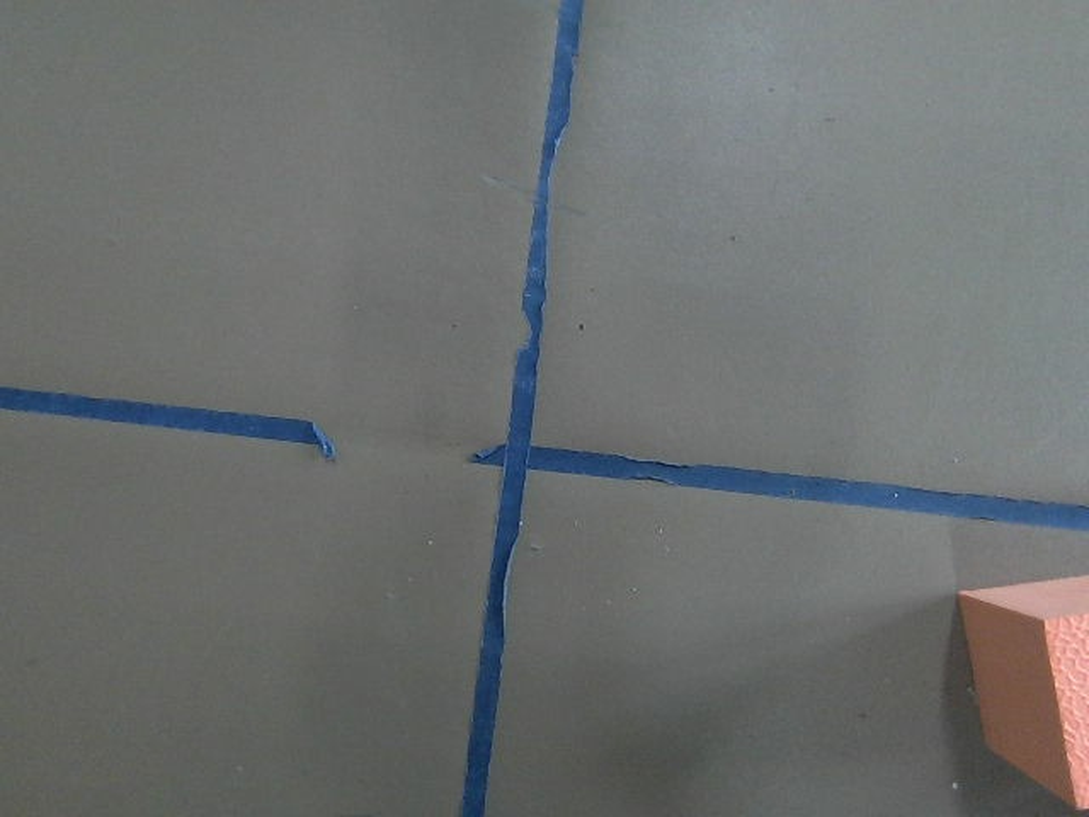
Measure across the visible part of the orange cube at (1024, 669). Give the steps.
Real size ≈ 6.6 cm
Edge pixels: (1024, 584), (1024, 771)
Size in the image = 771 - 584 = 187 px
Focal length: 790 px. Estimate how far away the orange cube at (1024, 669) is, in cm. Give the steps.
Distance from the camera = focal length * real size / size in the image = 790 * 6.6 / 187 = 27.9 cm
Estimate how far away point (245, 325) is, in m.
0.34
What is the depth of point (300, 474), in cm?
33.8
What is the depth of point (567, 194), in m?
0.34
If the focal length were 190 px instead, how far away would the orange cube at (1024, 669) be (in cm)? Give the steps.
Distance from the camera = focal length * real size / size in the image = 190 * 6.6 / 187 = 6.7 cm
